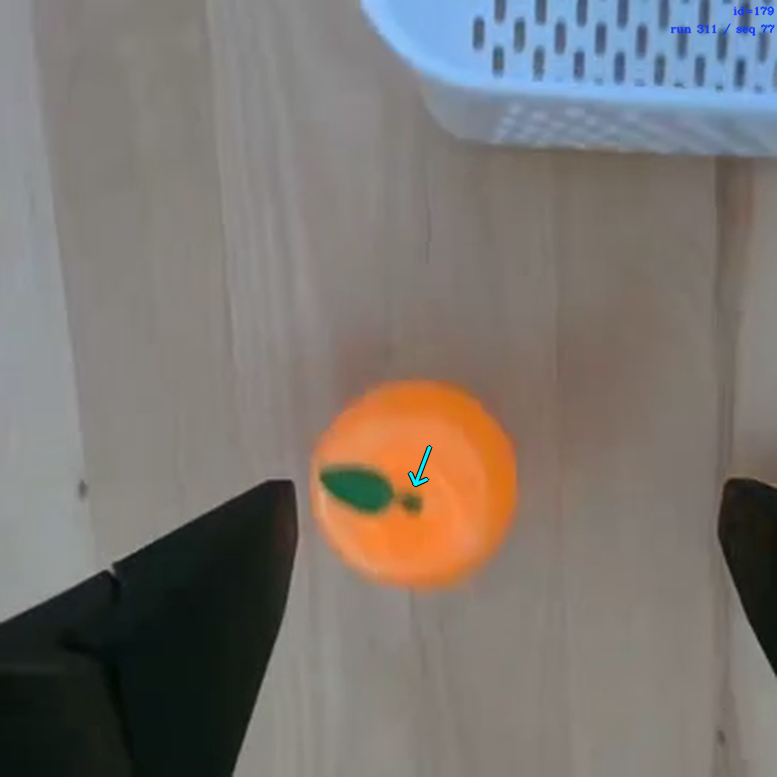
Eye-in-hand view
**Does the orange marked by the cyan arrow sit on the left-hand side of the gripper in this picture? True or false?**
True.

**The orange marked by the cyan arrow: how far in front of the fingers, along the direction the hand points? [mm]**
49

